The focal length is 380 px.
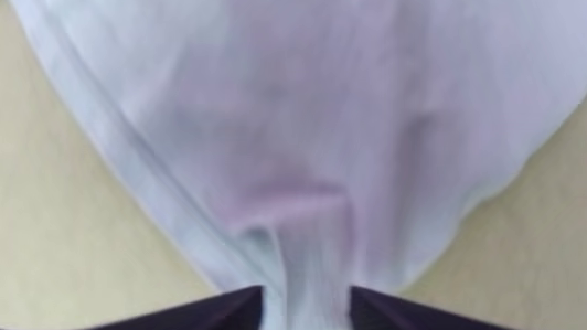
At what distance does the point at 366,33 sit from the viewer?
156mm

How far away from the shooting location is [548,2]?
0.170 metres

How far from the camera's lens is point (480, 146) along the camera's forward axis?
155 millimetres

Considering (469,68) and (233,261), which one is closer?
(233,261)

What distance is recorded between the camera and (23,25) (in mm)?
153

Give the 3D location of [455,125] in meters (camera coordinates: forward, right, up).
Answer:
(0.155, 0.070, 0.018)

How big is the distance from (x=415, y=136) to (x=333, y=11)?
0.211 feet

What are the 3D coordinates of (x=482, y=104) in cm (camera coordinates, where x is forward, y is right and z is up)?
(15.9, 8.6, 2.9)

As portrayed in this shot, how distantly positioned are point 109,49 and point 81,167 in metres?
0.052

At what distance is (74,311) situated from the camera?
13.4cm

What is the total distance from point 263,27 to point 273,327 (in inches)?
4.74

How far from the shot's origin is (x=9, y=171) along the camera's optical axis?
0.141 m

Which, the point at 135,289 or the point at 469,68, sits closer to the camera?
the point at 135,289

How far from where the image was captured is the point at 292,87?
5.83 inches

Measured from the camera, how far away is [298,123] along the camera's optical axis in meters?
0.146

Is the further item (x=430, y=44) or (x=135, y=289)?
(x=430, y=44)

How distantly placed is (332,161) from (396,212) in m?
0.032

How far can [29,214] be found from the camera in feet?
0.456

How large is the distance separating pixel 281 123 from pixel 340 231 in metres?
0.046

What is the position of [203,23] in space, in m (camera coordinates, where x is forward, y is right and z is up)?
(0.149, -0.037, 0.059)

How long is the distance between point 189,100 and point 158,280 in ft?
0.233
